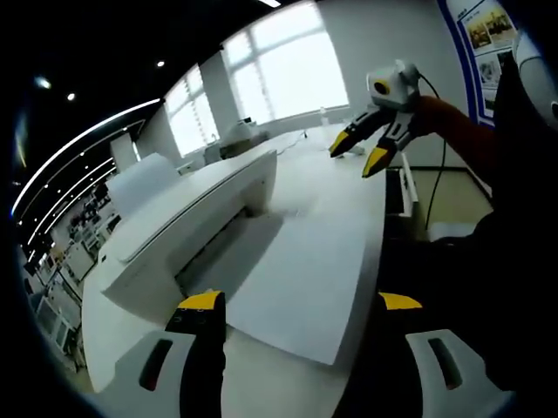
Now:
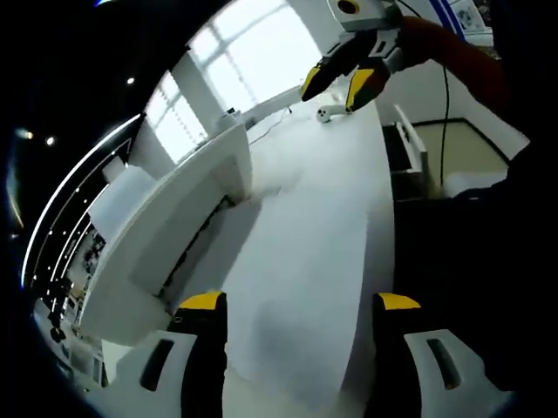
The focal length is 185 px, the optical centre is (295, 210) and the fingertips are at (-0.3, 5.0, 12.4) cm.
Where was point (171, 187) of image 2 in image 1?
[209, 197]
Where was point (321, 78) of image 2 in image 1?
[347, 142]
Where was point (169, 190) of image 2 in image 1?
[207, 199]
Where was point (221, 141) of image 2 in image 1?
[258, 164]
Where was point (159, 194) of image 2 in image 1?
[198, 202]
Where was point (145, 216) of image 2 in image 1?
[183, 218]
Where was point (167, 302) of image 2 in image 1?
[181, 285]
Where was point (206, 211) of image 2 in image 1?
[228, 217]
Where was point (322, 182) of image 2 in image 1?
[331, 213]
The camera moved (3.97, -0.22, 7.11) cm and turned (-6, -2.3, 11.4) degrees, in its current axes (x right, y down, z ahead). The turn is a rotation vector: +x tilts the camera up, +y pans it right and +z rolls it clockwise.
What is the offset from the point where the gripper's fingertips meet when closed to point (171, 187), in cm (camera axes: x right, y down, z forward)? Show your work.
Same point in image 1: (209, 197)
Lens distortion: too large to triangulate
Depth by eye ≈ 18.6 cm
Right of the camera ≈ -15.2 cm
Down from the camera ≈ -2.8 cm
From the fingertips = (right, down, depth) − fingertips = (-15.2, -2.8, 18.6) − (-0.3, 5.0, 12.4) = (-14.9, -7.8, 6.2) cm
Between the fingers? no
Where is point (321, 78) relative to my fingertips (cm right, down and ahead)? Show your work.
Same point in image 1: (347, 142)
Lens distortion: too large to triangulate
Depth by eye ≈ 18.0 cm
Right of the camera ≈ 3.1 cm
Down from the camera ≈ -16.0 cm
From the fingertips = (right, down, depth) − fingertips = (3.1, -16.0, 18.0) − (-0.3, 5.0, 12.4) = (3.4, -21.0, 5.6) cm
Between the fingers? no
